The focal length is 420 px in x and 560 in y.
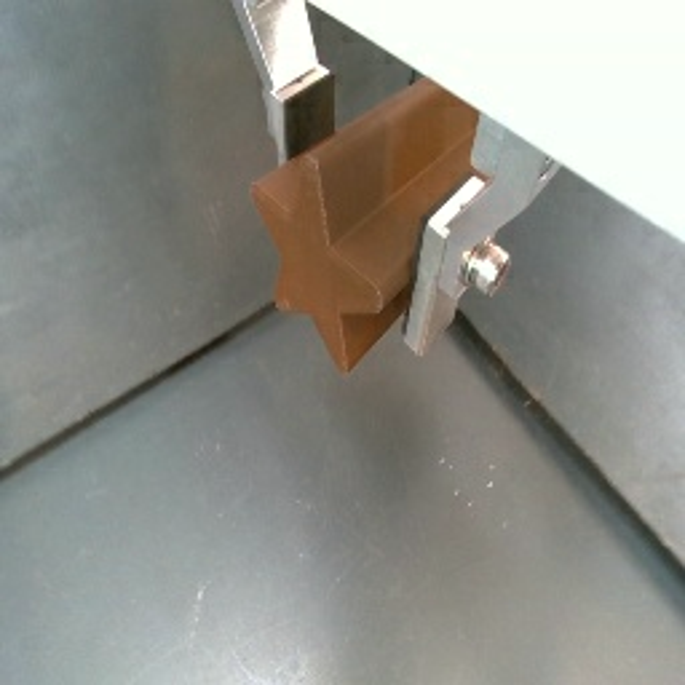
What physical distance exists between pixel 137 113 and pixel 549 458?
0.800ft

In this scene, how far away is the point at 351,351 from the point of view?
137 mm

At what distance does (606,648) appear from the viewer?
6.71 inches

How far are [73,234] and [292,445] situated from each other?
131 millimetres

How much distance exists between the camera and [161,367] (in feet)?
0.728

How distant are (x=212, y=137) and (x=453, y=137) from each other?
13.5 centimetres

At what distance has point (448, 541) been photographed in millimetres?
190

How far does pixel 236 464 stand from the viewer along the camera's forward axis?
20.7 cm

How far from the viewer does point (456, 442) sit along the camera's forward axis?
214 millimetres

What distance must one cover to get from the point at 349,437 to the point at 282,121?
0.121 meters

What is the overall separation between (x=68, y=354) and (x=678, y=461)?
28.2cm

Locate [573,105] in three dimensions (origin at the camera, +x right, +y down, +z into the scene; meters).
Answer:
(0.037, -0.028, 0.064)

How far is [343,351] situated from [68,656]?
14.7cm

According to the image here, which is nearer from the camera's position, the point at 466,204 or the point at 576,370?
the point at 466,204

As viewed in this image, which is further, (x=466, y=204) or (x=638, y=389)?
(x=638, y=389)

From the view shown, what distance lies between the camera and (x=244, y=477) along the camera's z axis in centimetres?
20.3

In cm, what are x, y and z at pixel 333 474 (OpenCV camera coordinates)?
(-0.1, 4.7, 20.5)

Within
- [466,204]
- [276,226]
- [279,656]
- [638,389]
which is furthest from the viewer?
[638,389]

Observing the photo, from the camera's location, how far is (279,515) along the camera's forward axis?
0.639 feet

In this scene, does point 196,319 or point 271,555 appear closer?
point 271,555

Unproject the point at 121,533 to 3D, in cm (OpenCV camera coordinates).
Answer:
(-9.7, 6.4, 18.9)

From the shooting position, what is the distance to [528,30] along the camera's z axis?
0.212 ft

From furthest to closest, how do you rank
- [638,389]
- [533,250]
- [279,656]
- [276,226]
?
[533,250], [638,389], [279,656], [276,226]
